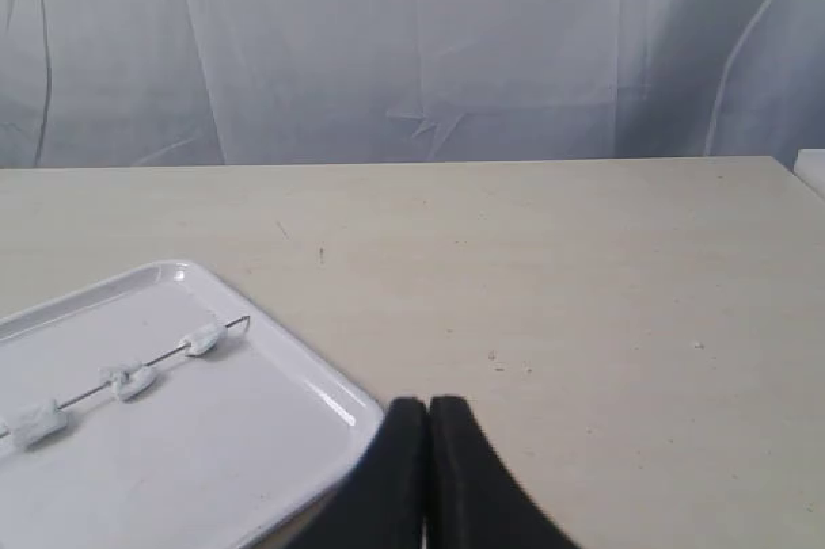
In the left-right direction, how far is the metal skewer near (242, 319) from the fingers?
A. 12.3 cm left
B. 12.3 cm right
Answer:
A
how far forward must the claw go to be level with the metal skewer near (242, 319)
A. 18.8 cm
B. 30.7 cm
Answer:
B
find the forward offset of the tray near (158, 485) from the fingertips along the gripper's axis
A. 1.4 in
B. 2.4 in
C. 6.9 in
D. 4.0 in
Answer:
C
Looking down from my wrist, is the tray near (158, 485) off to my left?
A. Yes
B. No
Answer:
A
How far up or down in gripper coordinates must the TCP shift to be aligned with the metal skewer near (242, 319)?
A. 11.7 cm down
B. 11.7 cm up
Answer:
A
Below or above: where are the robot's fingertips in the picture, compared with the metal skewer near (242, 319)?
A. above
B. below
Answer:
B
